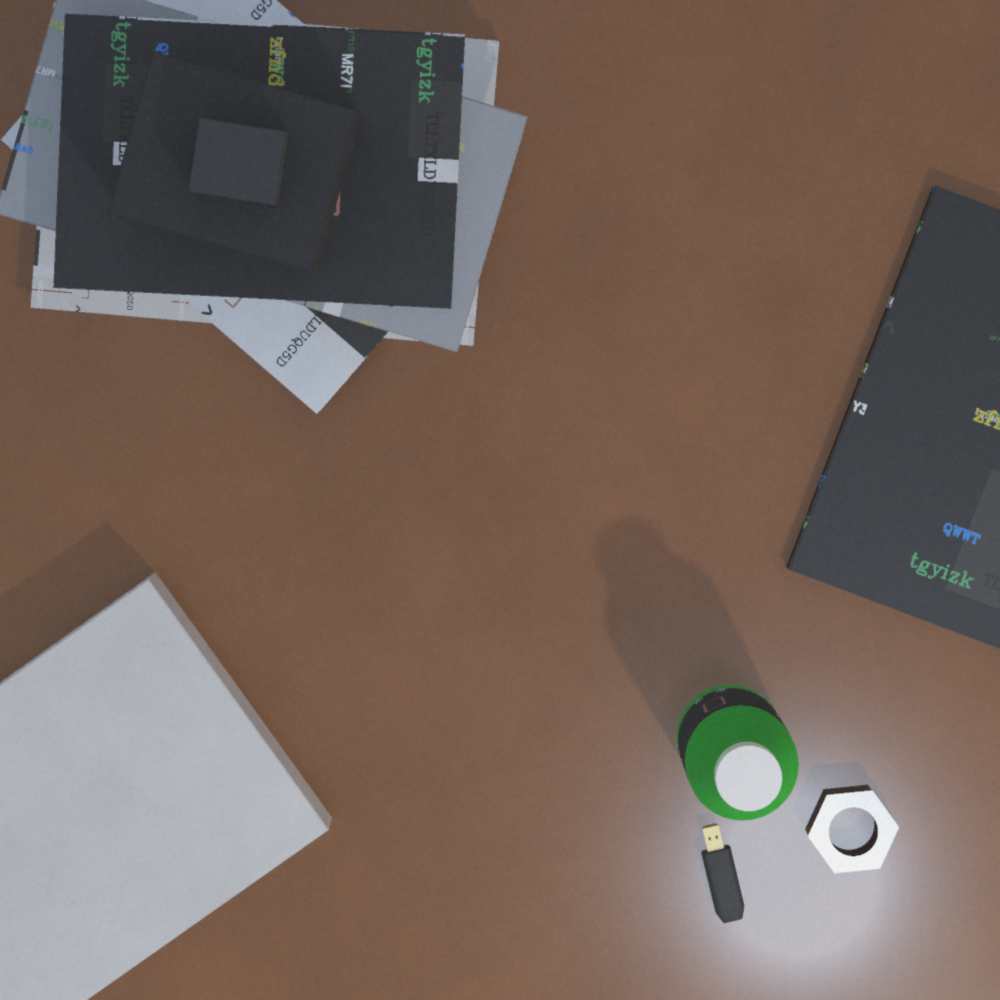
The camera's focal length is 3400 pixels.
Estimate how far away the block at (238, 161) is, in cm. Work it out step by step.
Real size ≈ 3.8 cm
Edges: (194, 154), (282, 168)
Size in pixels = √((282 − 194)² + (168 − 154)²) = 89 px
Depth = focal length × real size ÷ size in pixels = 3400 × 3.8 ÷ 89 = 145.2 cm
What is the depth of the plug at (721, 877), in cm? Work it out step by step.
Real size ≈ 5.0 cm
Edges: (709, 824), (732, 921)
Size in pixels = √((732 − 709)² + (921 − 824)²) = 100 px
Depth = focal length × real size ÷ size in pixels = 3400 × 5.0 ÷ 100 = 170.0 cm
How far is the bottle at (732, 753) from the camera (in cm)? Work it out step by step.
Real size ≈ 5.1 cm
Edges: (687, 777), (785, 727)
Size in pixels = √((785 − 687)² + (777 − 727)²) = 110 px
Depth = focal length × real size ÷ size in pixels = 3400 × 5.1 ÷ 110 = 157.6 cm
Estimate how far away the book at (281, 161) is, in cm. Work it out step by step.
Real size ≈ 18.0 cm
Edges: (59, 150), (457, 171)
Size in pixels = √((457 − 59)² + (171 − 150)²) = 399 px
Depth = focal length × real size ÷ size in pixels = 3400 × 18.0 ÷ 399 = 153.4 cm
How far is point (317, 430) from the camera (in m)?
1.671
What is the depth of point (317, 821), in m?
1.649
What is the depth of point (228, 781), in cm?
164.7
